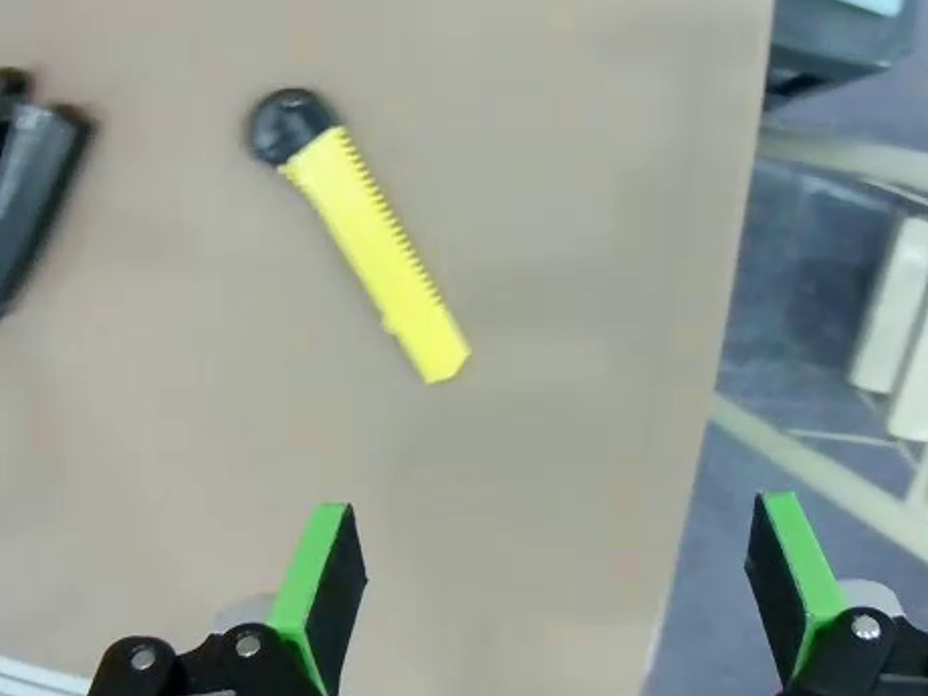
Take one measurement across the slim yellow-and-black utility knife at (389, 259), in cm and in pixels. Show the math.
Real size ≈ 14.6 cm
Endpoints: (268, 98), (464, 359)
Apparent size = √((464 - 268)² + (359 - 98)²) = 326 px
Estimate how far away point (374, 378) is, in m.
0.335
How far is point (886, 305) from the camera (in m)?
1.197
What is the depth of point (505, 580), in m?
0.372
